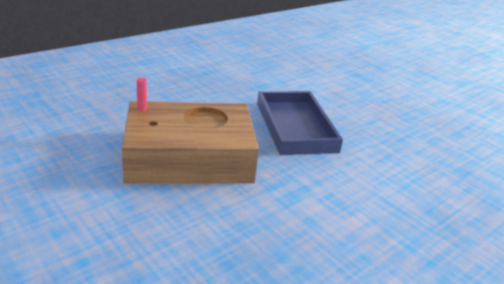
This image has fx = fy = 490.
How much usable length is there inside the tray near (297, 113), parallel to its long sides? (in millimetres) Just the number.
63
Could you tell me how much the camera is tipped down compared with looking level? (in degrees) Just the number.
32
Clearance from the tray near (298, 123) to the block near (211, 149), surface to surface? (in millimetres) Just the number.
18
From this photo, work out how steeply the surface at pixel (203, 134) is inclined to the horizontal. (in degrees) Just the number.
0
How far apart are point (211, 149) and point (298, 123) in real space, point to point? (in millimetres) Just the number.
93
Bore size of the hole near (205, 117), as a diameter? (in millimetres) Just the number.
26
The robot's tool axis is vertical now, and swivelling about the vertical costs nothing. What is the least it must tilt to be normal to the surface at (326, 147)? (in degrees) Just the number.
90
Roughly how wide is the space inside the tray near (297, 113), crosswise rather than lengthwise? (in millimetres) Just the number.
35
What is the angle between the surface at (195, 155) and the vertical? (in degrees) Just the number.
0
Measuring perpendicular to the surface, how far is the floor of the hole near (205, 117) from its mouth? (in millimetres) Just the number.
4
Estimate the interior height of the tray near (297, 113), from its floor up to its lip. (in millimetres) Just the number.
8
